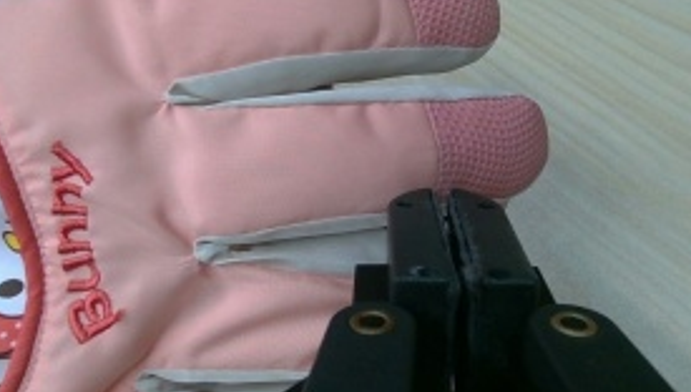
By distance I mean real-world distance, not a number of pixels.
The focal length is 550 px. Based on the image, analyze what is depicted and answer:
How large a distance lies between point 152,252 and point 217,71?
34mm

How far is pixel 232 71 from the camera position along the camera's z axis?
0.10 metres

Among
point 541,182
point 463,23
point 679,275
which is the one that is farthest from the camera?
point 541,182

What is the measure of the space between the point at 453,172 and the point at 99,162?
0.06 m

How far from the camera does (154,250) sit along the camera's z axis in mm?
101

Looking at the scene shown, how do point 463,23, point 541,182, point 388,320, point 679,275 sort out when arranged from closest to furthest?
point 388,320 → point 463,23 → point 679,275 → point 541,182

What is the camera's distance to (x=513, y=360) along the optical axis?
73mm

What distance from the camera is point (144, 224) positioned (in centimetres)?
10.1

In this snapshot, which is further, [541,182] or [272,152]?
[541,182]

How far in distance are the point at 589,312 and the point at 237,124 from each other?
64mm

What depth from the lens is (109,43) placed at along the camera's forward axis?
9.8 cm

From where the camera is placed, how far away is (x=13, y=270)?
0.12 metres

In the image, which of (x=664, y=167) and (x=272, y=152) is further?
(x=664, y=167)

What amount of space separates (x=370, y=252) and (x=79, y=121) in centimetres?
5.6

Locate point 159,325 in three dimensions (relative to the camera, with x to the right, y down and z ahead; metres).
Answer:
(-0.034, 0.024, 0.104)

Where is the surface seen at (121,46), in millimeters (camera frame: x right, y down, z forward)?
(-39, -26, 98)

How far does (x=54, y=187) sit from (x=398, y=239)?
0.06 metres

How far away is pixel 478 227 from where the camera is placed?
8.5 cm

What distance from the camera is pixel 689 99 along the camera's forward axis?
0.541ft

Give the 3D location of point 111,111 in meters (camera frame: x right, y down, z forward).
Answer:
(-0.040, -0.015, 0.098)

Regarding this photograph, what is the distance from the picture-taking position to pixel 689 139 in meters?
0.16

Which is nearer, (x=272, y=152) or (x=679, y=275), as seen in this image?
(x=272, y=152)

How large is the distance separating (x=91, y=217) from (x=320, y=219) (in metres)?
0.04
